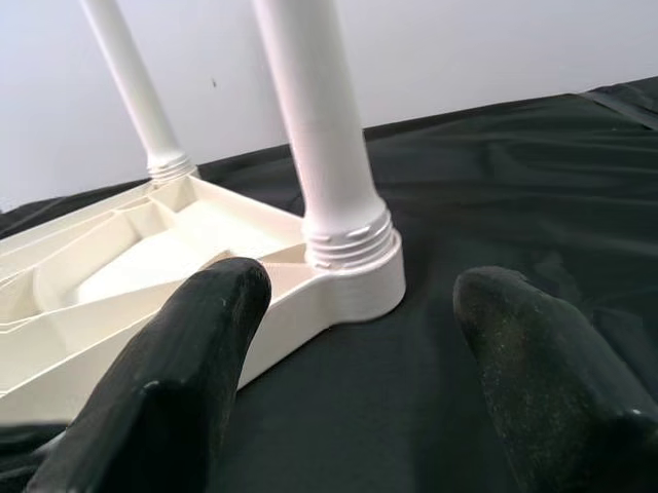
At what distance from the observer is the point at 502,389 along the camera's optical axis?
0.260 feet

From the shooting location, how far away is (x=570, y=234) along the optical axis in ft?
0.80

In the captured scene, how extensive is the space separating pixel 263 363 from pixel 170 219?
0.24 m

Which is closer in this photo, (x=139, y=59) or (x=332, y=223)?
(x=332, y=223)

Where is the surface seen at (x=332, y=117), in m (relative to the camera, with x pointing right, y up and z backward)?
(0.002, 0.055, -0.186)

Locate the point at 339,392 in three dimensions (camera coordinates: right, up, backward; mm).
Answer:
(5, -67, -183)

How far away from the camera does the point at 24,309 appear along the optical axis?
28.7cm

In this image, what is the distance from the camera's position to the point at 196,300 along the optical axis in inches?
2.81

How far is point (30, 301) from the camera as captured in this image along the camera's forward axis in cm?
29.3

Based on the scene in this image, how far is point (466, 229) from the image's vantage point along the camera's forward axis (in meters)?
0.28

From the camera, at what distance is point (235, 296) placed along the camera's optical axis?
76 millimetres

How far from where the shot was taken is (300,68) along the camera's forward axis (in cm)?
17.6

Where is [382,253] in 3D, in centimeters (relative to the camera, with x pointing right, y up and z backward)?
(2.8, -0.6, -21.4)

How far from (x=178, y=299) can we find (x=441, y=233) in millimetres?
235

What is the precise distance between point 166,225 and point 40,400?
0.25 m

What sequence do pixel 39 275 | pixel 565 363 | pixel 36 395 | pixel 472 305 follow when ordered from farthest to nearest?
1. pixel 39 275
2. pixel 36 395
3. pixel 472 305
4. pixel 565 363

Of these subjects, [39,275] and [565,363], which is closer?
[565,363]

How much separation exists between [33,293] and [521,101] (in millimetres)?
577

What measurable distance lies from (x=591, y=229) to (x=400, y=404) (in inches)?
6.41

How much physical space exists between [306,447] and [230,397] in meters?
0.11

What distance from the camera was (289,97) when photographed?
18.4 cm

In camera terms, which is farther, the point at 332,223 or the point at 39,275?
the point at 39,275

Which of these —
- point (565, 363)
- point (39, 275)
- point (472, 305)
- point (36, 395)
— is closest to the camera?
point (565, 363)
